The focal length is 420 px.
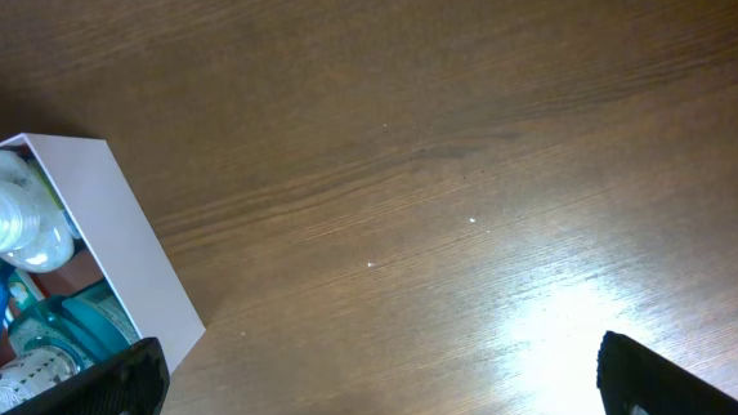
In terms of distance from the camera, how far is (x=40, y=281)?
0.364m

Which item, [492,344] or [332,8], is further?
[492,344]

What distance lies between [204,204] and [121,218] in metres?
0.066

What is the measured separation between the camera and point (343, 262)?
38.1 centimetres

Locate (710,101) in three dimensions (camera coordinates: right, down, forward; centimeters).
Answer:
(31.6, -9.8, 38.5)

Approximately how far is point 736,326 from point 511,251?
0.245m

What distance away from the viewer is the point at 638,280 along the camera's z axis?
40.0 cm

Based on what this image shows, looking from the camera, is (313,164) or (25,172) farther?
(313,164)

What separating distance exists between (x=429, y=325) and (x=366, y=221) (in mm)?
116

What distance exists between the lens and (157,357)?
0.092 metres

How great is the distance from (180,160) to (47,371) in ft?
0.631

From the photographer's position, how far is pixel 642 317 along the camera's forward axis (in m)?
0.405

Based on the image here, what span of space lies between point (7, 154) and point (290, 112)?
196 mm

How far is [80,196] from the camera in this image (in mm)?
285

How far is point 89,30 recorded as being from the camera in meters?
0.346

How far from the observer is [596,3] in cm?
36.9

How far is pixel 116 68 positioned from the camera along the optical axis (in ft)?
1.149

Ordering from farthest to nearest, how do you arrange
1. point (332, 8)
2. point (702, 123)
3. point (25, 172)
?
point (702, 123)
point (332, 8)
point (25, 172)

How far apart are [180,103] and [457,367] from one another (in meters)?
0.348

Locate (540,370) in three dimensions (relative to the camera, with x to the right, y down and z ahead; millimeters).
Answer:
(167, 159, 405)

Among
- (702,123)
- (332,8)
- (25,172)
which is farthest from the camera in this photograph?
(702,123)

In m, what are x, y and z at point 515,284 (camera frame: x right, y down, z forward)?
(0.138, 0.072, 0.393)

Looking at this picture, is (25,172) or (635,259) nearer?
(25,172)
